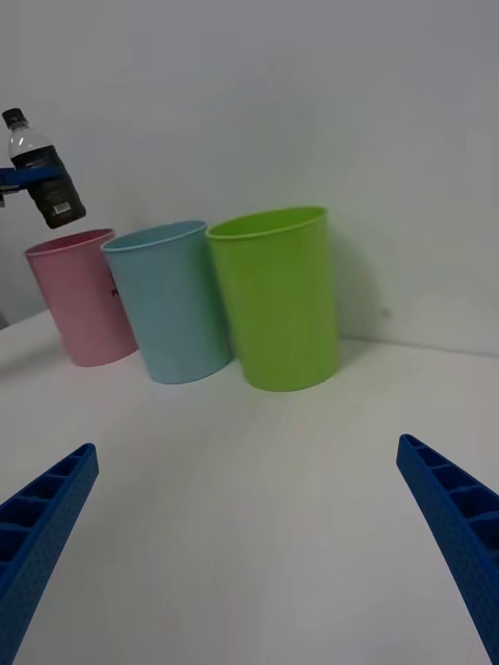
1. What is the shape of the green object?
The green object is roughly cylindrical, tapering slightly towards its base, with an open round top.
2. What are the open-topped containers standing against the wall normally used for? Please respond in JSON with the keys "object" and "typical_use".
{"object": "bins", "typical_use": "holding waste or other discarded items"}
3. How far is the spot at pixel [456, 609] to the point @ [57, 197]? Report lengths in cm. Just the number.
63.9
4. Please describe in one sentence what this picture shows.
Three bins coloured pink, light blue and green stand in a row on a white surface against a pale wall, while a blue gripper at the left holds a bottle of dark contents above the pink one, and two blue gripper fingers appear at the lower edges of the view.
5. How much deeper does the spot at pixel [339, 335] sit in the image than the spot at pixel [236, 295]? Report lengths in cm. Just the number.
15.4
